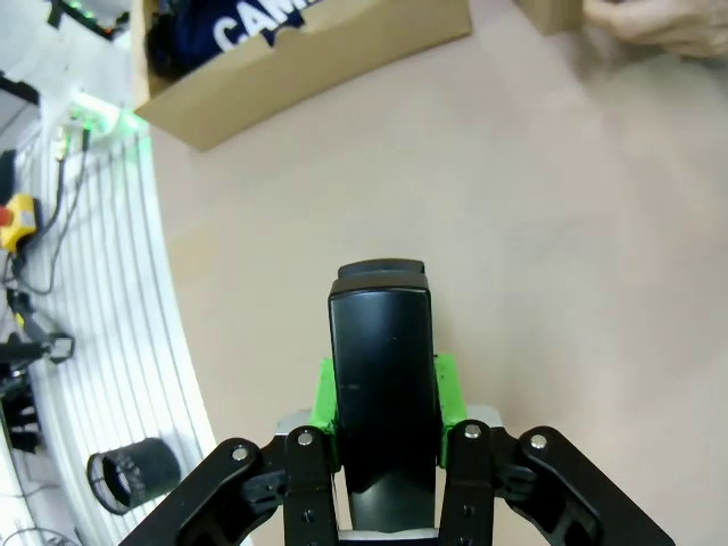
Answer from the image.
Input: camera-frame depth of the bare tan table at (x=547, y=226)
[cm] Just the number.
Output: 24.8
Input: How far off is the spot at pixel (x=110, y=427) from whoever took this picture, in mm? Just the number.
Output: 491
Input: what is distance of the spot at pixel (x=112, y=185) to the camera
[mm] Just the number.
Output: 523
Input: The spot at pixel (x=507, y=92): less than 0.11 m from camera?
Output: no
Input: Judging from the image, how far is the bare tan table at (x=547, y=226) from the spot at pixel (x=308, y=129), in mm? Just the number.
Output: 184
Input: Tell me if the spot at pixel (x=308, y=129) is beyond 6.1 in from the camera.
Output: yes
